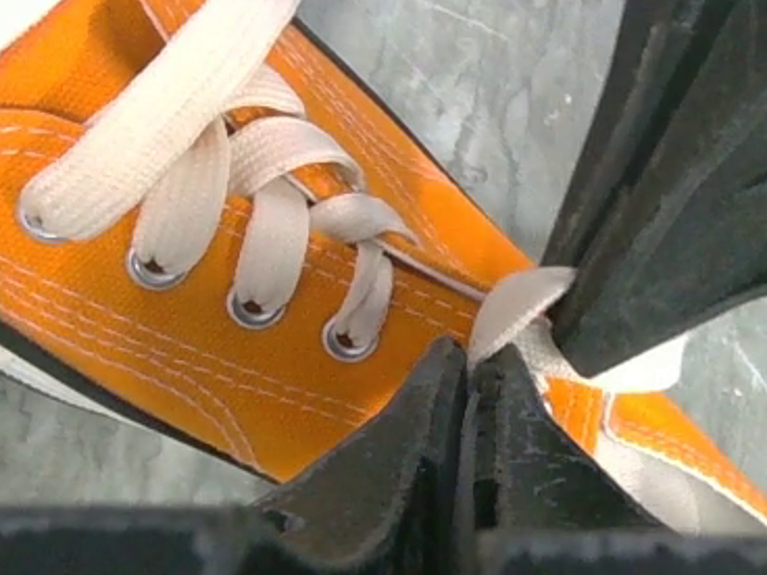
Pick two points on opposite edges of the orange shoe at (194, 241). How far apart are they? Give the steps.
True size ≈ 7.9 cm
Edges: (88, 406), (321, 46)
Size in pixels = √((321 − 88)² + (406 − 46)²) = 429 px
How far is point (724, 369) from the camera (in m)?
0.29
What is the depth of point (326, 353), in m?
0.15
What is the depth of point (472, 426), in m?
0.11
